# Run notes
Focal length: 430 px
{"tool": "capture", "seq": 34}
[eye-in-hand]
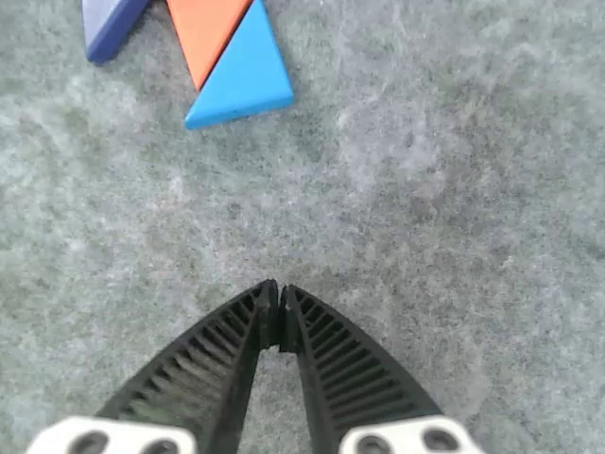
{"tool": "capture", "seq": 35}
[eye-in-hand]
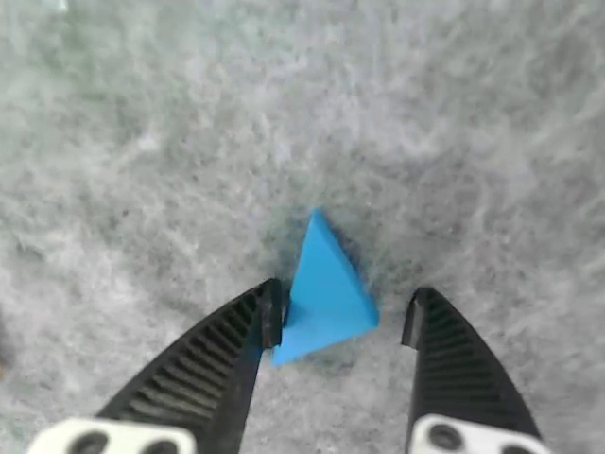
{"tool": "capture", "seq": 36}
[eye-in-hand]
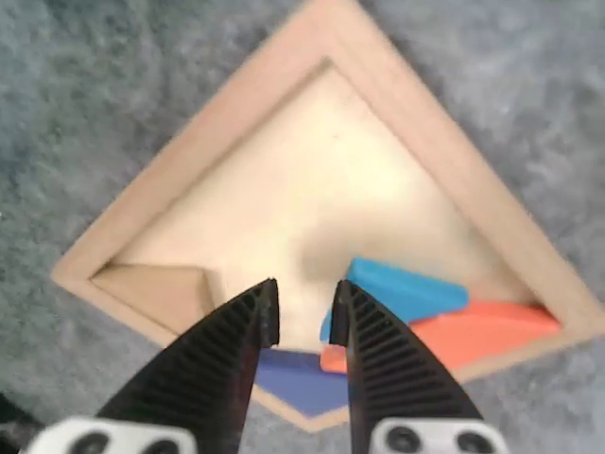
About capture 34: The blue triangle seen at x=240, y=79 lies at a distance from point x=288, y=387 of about 9.5 cm.
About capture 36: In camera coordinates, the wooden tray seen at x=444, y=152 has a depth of 9.7 cm.
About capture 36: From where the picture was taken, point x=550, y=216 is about 11.0 cm away.
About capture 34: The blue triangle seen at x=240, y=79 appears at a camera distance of 12.8 cm.
